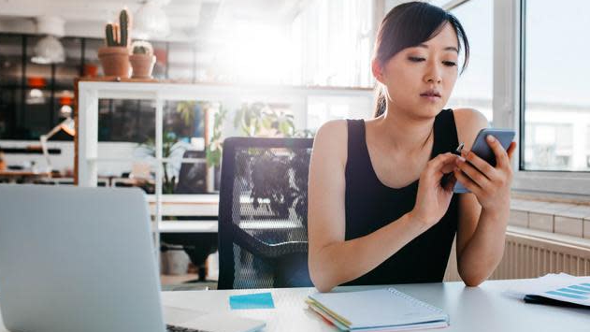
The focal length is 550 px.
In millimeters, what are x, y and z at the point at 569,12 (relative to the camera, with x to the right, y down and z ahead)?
(1020, -569, 2036)

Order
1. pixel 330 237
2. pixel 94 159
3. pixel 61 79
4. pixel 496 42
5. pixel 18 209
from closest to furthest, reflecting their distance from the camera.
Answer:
pixel 18 209 < pixel 330 237 < pixel 496 42 < pixel 94 159 < pixel 61 79

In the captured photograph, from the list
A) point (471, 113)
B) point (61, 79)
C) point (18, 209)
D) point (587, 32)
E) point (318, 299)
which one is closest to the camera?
point (18, 209)

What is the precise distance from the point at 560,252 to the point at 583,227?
5.1 inches

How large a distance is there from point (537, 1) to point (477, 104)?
59 centimetres

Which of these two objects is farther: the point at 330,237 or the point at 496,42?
the point at 496,42

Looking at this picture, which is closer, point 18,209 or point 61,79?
point 18,209

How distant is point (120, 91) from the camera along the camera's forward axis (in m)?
3.09

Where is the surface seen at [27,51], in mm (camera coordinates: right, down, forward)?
(-4785, -2041, 9797)

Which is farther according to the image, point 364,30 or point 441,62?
point 364,30

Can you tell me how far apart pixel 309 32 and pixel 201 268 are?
391 centimetres

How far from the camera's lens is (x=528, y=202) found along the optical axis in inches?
84.1

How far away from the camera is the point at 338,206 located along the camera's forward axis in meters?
1.26

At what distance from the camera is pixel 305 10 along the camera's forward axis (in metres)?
7.02

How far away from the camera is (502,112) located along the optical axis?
92.9 inches

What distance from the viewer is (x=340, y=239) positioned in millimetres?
1225

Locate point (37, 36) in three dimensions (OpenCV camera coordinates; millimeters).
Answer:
(-4586, -2318, 9768)

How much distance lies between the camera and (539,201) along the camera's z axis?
212 cm

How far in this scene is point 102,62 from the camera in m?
3.01

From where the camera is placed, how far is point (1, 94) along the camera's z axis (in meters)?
9.79

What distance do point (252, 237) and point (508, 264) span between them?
956mm

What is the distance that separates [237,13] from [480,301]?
800cm

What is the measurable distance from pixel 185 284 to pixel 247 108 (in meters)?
1.07
